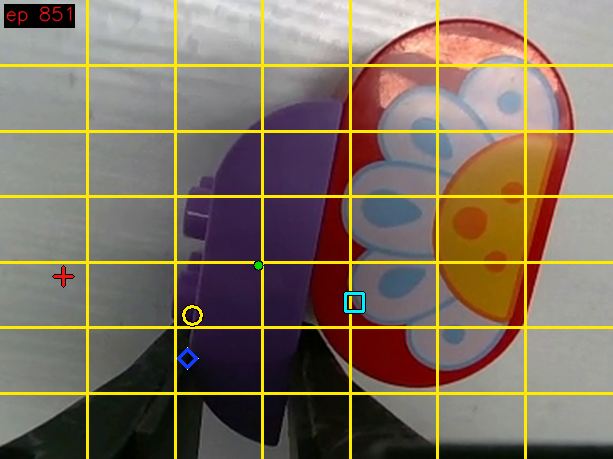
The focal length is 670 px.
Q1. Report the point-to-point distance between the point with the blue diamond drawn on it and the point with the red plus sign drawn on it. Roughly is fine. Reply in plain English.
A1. Taking depth into account, the point with the blue diamond drawn on it and the point with the red plus sign drawn on it are 4 cm apart.

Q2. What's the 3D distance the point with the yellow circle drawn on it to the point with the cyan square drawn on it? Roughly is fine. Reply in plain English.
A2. Measured point to point, the point with the yellow circle drawn on it and the point with the cyan square drawn on it are 3 cm apart.

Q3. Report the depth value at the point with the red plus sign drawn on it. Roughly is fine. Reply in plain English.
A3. The estimated depth of the point with the red plus sign drawn on it from the camera is 14 cm.

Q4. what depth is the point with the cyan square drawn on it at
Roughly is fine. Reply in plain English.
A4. From the viewpoint of this photo, the point with the cyan square drawn on it is 12 cm away.

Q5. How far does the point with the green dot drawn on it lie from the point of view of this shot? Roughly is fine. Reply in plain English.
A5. The photo places the point with the green dot drawn on it at a depth of 11 cm.

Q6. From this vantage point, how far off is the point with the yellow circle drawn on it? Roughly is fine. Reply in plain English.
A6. The camera is separated from the point with the yellow circle drawn on it by 12 cm.

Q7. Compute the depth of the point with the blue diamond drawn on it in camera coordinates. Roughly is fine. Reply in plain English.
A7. Along the camera's viewing axis, the point with the blue diamond drawn on it is 12 cm out.

